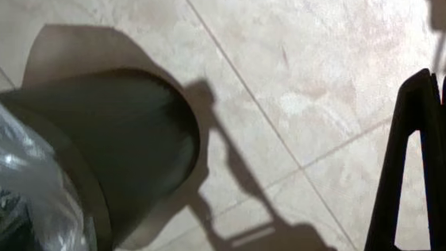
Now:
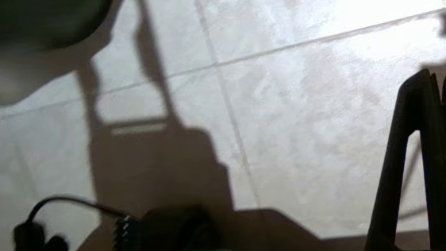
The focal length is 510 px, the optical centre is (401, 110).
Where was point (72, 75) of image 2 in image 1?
[187, 209]
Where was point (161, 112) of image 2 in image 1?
[267, 218]
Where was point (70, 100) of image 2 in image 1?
[191, 229]
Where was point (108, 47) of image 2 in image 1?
[208, 178]
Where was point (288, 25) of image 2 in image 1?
[351, 118]
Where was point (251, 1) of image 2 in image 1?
[314, 107]
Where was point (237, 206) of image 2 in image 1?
out of view
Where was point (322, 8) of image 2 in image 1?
[376, 95]
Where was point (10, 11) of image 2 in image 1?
[141, 197]
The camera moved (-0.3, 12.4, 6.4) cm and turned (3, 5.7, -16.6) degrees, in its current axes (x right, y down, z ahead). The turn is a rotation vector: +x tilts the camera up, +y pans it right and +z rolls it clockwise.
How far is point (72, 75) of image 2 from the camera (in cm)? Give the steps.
In image 1: (187, 209)
Lens distortion: small
With the camera's turn undone = (187, 209) rotated by (-3, -5.7, 16.6) degrees = (98, 165)
Disparity in y = 165 - 75 = 90 px
Pixels from centre = 165 - 110 = 55 px
Depth = (focal length * move down - pixels from centre * move ahead) / disparity = (510 * 12.4 - 55 * 6.4) / 90 = (6324 - 352) / 90 = 5972 / 90 = 66.4 cm
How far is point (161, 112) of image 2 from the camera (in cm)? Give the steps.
In image 1: (267, 218)
Lens distortion: small
With the camera's turn undone = (267, 218) rotated by (-3, -5.7, 16.6) degrees = (179, 198)
Disparity in y = 198 - 112 = 86 px
Pixels from centre = 198 - 110 = 88 px
Depth = (focal length * move down - pixels from centre * move ahead) / disparity = (510 * 12.4 - 88 * 6.4) / 86 = (6324 - 563.2) / 86 = 5760.8 / 86 = 67.0 cm
